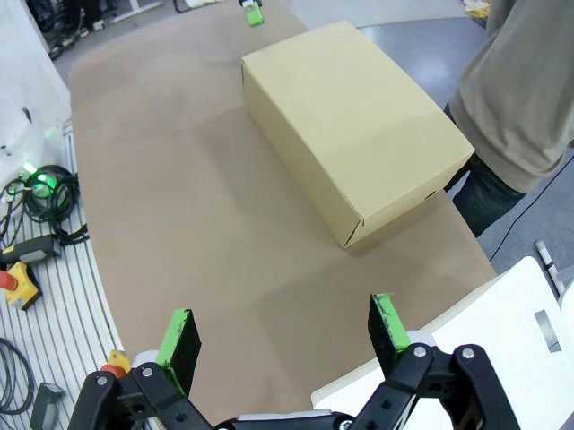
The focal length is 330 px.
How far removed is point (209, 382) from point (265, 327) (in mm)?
146

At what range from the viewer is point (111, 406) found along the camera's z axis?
3.10 inches

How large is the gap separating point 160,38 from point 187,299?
93.8 cm

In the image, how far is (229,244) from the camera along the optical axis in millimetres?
632

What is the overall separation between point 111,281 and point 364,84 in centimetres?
65.4

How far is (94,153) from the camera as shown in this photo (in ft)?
2.633

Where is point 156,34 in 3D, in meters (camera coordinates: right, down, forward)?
(-0.464, -0.705, 1.006)

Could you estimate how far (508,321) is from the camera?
13.85 inches

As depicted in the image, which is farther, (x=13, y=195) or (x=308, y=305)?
(x=13, y=195)

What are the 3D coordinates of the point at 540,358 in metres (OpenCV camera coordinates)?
(0.366, 0.189, 0.330)

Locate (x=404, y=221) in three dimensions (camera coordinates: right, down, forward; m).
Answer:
(0.231, -0.007, 0.592)

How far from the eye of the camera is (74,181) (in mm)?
1119

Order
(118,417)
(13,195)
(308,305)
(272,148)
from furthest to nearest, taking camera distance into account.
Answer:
(13,195) > (272,148) > (308,305) > (118,417)

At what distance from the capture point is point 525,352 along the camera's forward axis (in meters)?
0.340

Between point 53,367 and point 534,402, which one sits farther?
point 53,367

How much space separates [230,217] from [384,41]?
5.997 ft

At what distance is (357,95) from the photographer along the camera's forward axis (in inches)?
21.40

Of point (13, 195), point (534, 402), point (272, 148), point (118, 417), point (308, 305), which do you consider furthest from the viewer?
point (13, 195)

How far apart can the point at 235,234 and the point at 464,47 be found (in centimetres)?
213.9

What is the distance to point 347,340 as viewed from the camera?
533 mm

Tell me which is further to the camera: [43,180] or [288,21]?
[43,180]

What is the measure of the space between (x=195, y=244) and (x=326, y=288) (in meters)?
0.271

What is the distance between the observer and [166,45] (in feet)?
3.140
